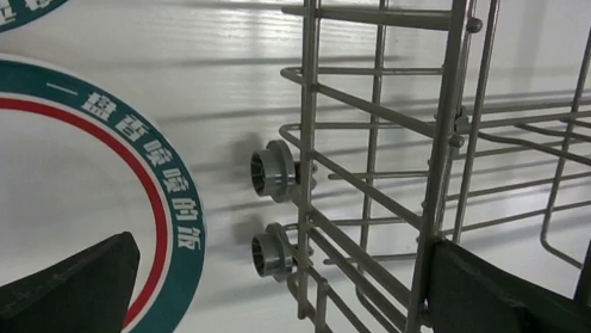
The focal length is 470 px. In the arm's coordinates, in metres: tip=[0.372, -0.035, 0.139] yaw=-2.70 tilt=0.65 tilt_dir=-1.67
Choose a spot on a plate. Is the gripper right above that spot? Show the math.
Plate: pixel (33, 165)
Where the gripper would land: (196, 150)
Error right in the image ≈ -0.082 m
Error up in the image ≈ 0.002 m
Image right, in the arm's axes = (cos(yaw), sin(yaw)) = (cos(-2.70), sin(-2.70)) = (-0.904, -0.427)
Image up, in the arm's axes = (-sin(yaw), cos(yaw)) = (0.427, -0.904)
Move = error right * image right + error up * image up = -0.082 * (-0.904, -0.427) + 0.002 * (0.427, -0.904) = (0.075, 0.033) m
Target = tip + move = (0.372, -0.035) + (0.075, 0.033) = (0.447, -0.002) m
Distance to move = sqrt(0.075^2 + 0.033^2) = 0.082 m
Lined up (within 0.02 m)? 0.082 >= 0.02, so no
